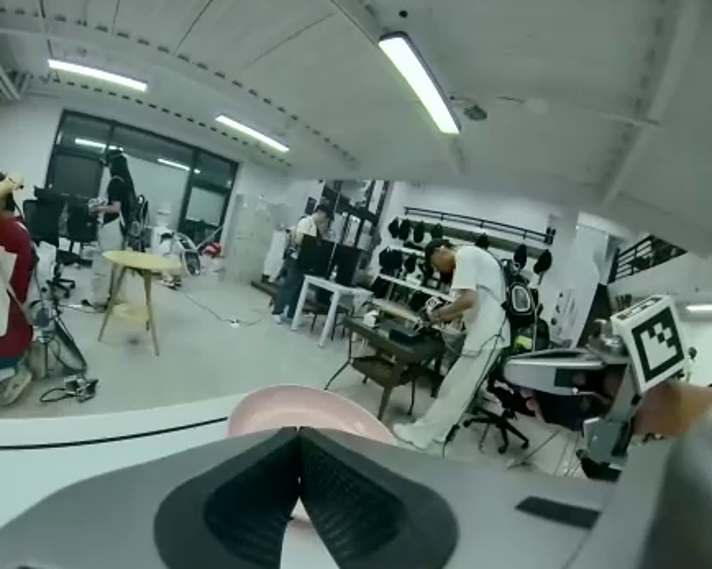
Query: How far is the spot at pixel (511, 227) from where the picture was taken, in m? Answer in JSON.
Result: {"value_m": 7.889}
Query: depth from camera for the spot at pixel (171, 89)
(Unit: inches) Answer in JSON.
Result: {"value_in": 95.3}
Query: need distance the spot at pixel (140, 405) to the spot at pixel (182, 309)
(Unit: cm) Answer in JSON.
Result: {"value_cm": 175.6}
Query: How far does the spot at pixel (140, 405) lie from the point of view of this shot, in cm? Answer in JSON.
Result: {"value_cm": 96.4}
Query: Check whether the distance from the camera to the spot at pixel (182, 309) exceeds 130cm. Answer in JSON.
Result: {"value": true}
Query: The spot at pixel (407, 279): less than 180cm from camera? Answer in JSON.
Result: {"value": false}
